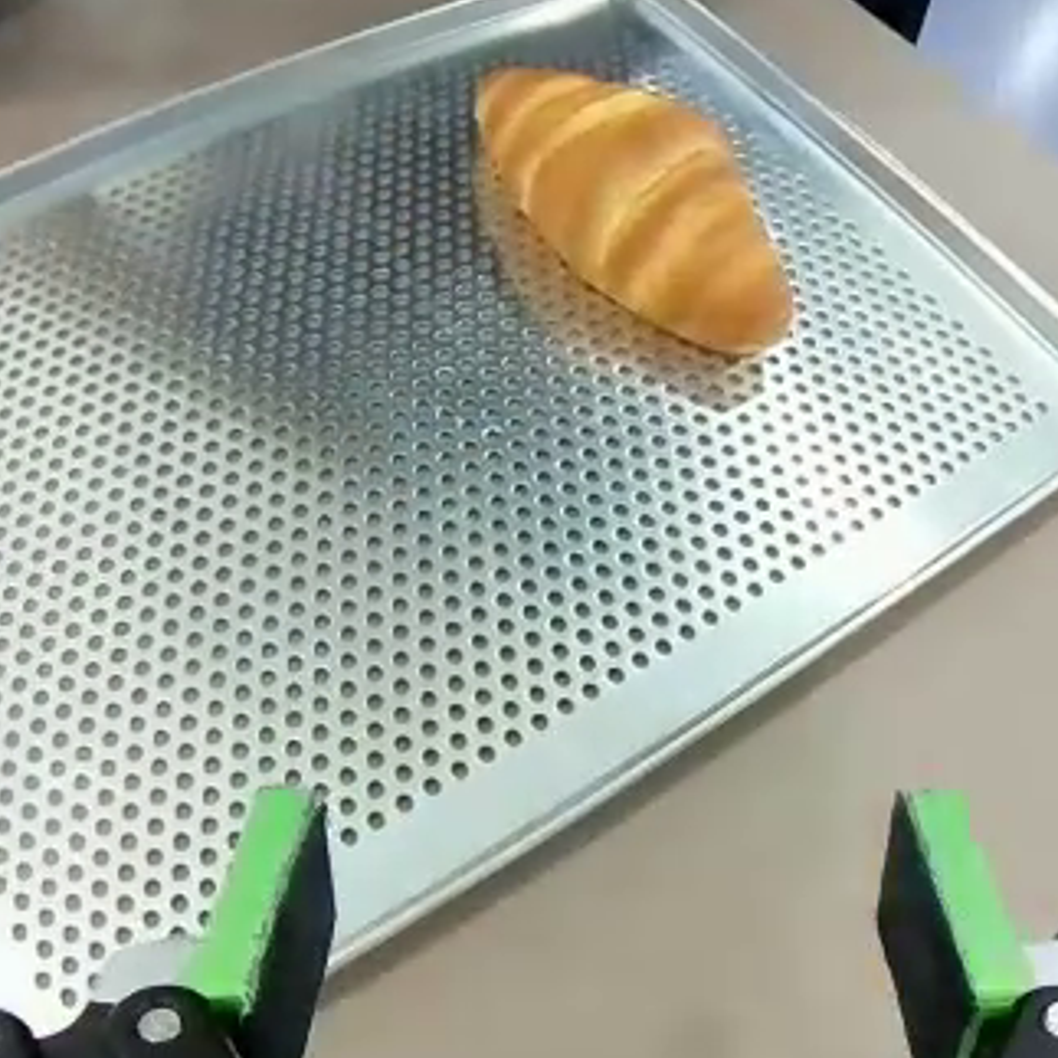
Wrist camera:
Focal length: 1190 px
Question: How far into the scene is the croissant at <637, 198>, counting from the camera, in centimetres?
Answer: 35.8 cm, roughly.

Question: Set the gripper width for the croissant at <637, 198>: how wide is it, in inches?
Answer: It measures about 2.7 in.

